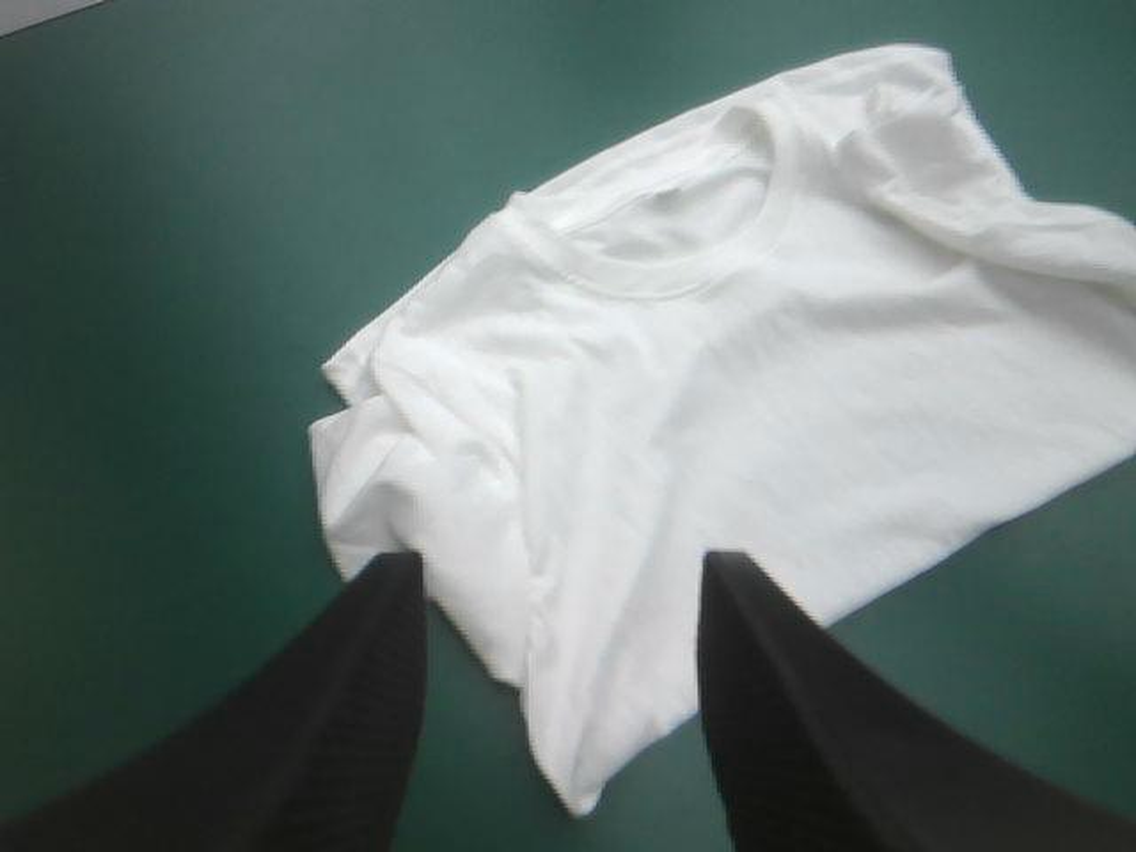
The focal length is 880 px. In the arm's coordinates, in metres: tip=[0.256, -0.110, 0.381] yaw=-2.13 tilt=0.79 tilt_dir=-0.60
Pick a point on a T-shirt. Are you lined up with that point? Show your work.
T-shirt: at (790, 332)
Going straight down, the gripper lands at: (544, 735)
Offset right in the picture ≈ 0.141 m
Offset up in the picture ≈ 0.205 m
Picture right, in the arm's axes = (cos(yaw), sin(yaw)) = (cos(-2.13), sin(-2.13)) = (-0.531, -0.848)
Picture up, in the arm's axes = (-sin(yaw), cos(yaw)) = (0.848, -0.531)
Move = offset right × picture right + offset up × picture up = 0.141 × (-0.531, -0.848) + 0.205 × (0.848, -0.531) = (0.099, -0.228) m
Target = tip + move = (0.256, -0.110) + (0.099, -0.228) = (0.355, -0.338) m
Length of the move = √(0.099² + (-0.228)²) = 0.249 m
Lined up (within 0.02 m)? 0.249 ≥ 0.02, so no
